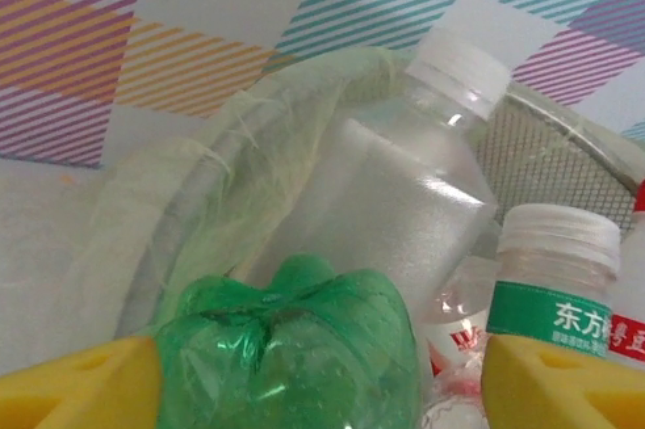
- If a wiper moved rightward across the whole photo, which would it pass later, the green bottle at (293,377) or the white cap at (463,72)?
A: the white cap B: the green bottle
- A
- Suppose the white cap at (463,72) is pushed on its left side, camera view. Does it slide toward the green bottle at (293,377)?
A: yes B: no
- B
